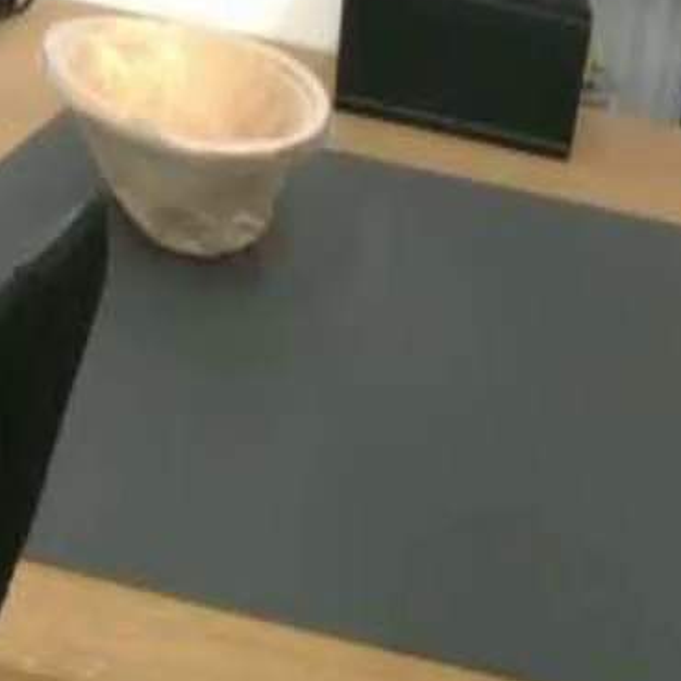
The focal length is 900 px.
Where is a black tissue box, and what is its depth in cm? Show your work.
Pixel: (459, 54)
Edge pixels: (342, 32), (587, 54)
Apparent size = sqrt((587 - 342)^2 + (54 - 32)^2) = 246 px
Real size: about 19.7 cm
Distance from the camera = focal length * real size / apparent size = 900 * 19.7 / 246 = 72.1 cm
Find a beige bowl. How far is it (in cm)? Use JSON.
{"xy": [208, 156], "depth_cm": 43.2}
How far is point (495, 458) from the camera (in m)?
0.40
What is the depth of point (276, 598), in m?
0.32
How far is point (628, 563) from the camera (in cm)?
35.1
